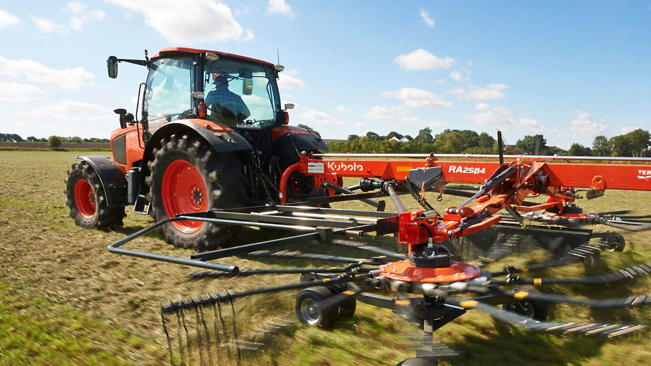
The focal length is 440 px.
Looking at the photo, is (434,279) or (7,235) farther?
(7,235)

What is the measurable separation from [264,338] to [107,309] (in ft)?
4.41

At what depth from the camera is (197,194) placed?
4.96 meters

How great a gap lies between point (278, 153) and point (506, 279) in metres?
3.52

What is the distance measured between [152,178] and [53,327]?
239 cm

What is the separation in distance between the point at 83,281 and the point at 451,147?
22685 millimetres

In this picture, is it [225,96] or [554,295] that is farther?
[225,96]

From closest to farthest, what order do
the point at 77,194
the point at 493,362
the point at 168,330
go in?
the point at 493,362 → the point at 168,330 → the point at 77,194

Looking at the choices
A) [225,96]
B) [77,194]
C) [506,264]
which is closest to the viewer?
[506,264]

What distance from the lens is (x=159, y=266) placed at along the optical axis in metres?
4.11

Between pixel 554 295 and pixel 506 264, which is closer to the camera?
pixel 554 295

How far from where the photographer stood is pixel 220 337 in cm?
245

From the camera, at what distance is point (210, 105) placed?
5.17m

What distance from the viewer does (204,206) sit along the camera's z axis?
4895 mm

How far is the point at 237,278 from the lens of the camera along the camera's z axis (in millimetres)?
3318

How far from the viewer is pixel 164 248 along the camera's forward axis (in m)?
4.82

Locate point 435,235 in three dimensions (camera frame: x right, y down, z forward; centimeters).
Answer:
(70, 33, 284)

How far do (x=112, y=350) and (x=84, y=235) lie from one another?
11.6 feet

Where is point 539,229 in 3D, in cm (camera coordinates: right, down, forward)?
(189, 41, 392)

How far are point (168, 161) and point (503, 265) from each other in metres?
3.52

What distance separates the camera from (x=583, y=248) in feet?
12.1

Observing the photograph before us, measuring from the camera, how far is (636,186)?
9.76 feet

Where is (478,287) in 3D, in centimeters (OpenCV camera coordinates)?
(81, 55, 236)
